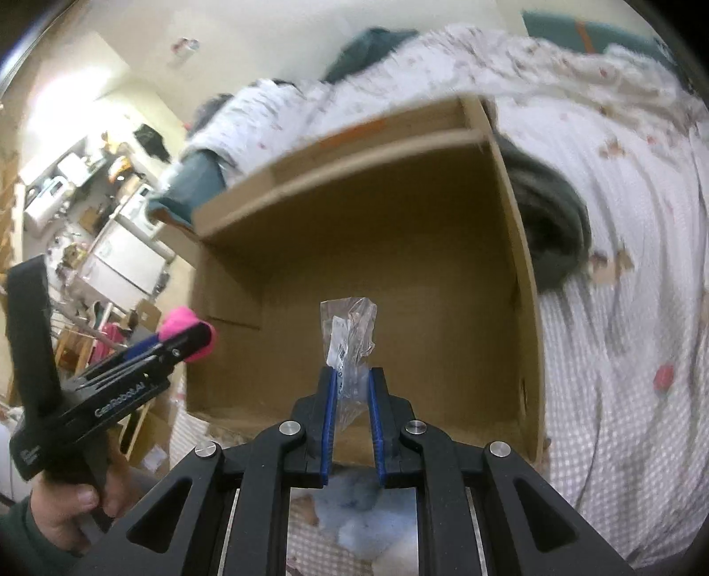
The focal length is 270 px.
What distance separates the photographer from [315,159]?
1.101 ft

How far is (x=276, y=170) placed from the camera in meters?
0.36

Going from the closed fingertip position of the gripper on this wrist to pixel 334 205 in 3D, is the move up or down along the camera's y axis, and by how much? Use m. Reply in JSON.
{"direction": "up", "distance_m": 0.118}

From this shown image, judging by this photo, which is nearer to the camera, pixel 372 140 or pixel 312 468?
pixel 312 468

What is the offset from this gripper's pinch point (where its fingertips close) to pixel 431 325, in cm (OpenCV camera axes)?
(6.6, -2.1, 9.4)

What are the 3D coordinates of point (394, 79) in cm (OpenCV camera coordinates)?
(15.9, -86.0, 75.5)

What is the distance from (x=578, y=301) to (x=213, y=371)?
358 mm

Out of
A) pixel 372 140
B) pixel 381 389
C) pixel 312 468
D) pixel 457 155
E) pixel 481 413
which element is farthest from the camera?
pixel 372 140

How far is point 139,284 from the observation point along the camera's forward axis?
2013mm

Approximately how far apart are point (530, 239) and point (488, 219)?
0.139 feet

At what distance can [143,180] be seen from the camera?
6.989ft

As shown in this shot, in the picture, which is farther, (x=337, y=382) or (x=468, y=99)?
(x=468, y=99)

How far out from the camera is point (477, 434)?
0.516ft

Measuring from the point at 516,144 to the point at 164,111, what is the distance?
395.8 cm

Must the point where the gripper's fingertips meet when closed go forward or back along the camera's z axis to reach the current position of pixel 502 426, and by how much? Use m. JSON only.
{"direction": "forward", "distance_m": 0.028}

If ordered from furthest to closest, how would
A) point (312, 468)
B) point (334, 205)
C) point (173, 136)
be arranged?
point (173, 136) > point (334, 205) > point (312, 468)

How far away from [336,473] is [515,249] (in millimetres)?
195

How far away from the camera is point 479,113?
12.9 centimetres

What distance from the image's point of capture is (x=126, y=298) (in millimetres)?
1849

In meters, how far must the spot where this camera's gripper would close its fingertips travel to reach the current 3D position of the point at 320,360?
0.14

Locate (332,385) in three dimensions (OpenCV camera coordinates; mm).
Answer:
(-8, 31, 104)

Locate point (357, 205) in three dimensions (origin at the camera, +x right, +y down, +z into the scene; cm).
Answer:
(0.4, -8.1, 20.7)

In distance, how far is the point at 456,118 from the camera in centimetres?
24.6

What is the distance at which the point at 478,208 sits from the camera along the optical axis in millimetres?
196

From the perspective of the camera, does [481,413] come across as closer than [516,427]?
No

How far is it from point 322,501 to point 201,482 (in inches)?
6.05

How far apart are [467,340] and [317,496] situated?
17.1cm
